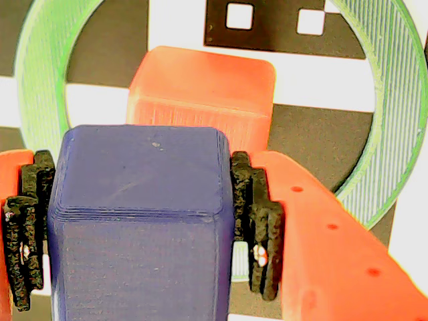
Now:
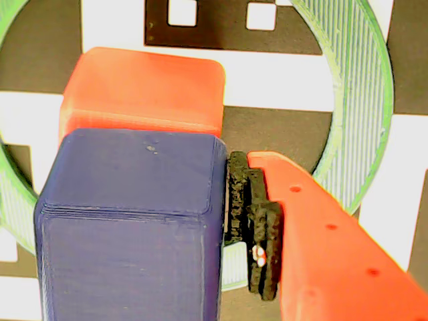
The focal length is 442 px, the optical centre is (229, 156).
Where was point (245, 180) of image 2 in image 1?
moved
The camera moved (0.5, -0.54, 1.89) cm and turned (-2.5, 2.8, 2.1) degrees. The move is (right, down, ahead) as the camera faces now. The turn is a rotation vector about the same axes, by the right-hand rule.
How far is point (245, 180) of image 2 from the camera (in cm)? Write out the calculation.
In image 1: it moved, so can't triangulate
Depth ≈ 12.2 cm
